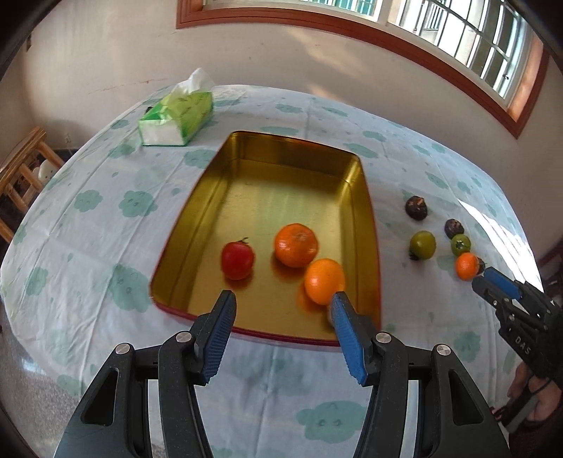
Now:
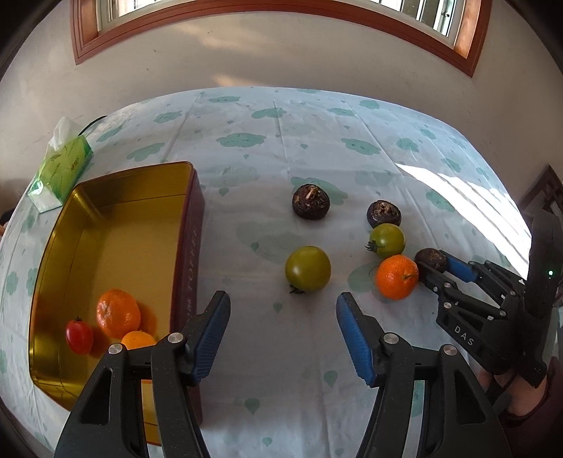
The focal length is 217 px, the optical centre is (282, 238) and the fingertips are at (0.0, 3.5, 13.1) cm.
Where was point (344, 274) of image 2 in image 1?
[434, 256]
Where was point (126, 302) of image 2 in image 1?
[313, 236]
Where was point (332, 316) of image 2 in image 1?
[431, 278]
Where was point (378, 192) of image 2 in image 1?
[448, 214]
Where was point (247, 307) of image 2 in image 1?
[388, 260]
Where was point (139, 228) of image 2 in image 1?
[298, 189]
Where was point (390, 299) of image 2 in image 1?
[458, 280]
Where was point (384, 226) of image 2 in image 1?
[461, 234]
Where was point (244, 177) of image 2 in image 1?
[372, 178]
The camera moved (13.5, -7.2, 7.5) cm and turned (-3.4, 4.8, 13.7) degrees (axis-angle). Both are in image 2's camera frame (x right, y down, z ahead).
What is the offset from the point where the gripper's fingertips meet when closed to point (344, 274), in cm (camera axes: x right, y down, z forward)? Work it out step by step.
In image 1: (434, 256)
Lens distortion: too large to triangulate
Estimated depth ≈ 19.1 cm
Right of the camera ≈ 5.7 cm
Down from the camera ≈ 3.3 cm
From the fingertips = (right, down, depth) − fingertips = (5.7, 3.3, 19.1) − (0.0, 3.5, 13.1) = (5.7, -0.2, 6.0) cm
If I closed now, would that point be between the fingertips? no
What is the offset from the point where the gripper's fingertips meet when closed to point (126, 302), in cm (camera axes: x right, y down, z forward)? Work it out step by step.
In image 1: (313, 236)
Lens distortion: too large to triangulate
Estimated depth ≈ 13.5 cm
Right of the camera ≈ -12.5 cm
Down from the camera ≈ 5.1 cm
From the fingertips = (right, down, depth) − fingertips = (-12.5, 5.1, 13.5) − (0.0, 3.5, 13.1) = (-12.5, 1.6, 0.4) cm
If I closed now, would that point be between the fingertips? no
